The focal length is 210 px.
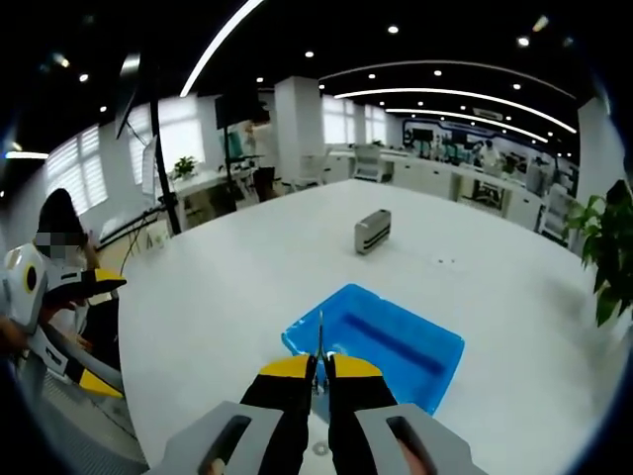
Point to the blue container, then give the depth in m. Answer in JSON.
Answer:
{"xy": [381, 341], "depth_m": 0.243}

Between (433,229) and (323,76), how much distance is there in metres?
4.633

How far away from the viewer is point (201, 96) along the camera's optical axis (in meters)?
2.915

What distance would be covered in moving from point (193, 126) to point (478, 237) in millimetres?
4742

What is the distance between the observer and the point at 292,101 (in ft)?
10.777

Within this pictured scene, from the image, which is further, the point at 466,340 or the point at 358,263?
the point at 358,263

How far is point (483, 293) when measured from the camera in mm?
296

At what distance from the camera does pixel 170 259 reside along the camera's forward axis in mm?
453

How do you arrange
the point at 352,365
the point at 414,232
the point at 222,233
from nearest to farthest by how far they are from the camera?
1. the point at 352,365
2. the point at 414,232
3. the point at 222,233

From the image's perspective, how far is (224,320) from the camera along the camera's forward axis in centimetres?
28.7

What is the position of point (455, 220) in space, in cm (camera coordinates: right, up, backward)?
(45.7, 11.1, -58.9)

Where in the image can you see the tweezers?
(320,342)

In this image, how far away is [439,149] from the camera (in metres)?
4.120

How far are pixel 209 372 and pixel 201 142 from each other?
460.9 cm

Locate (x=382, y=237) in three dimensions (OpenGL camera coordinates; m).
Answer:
(0.143, 0.037, -0.459)

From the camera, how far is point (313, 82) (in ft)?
10.859

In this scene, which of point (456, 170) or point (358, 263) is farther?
point (456, 170)

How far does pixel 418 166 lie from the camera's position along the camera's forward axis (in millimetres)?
2223

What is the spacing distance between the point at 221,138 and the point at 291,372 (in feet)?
6.850
